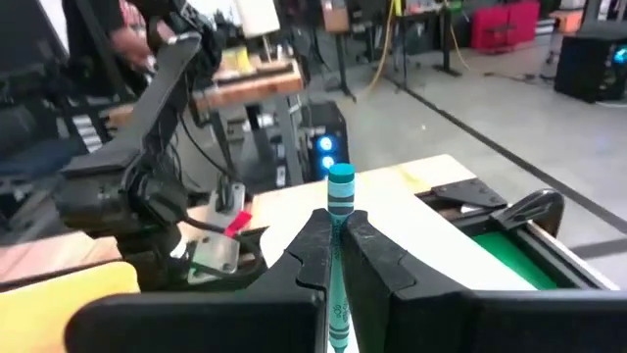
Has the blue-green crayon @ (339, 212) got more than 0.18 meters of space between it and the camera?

no

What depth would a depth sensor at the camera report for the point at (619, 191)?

The point at (619, 191) sits about 1.56 meters away.

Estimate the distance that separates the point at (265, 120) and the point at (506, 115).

My estimate is 2.06 meters.

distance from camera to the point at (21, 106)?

1.37 meters or so.

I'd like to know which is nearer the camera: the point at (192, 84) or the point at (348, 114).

The point at (192, 84), it seems.

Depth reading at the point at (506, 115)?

I'd estimate 2.62 meters.

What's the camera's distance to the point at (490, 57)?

It's roughly 4.31 meters from the lens.

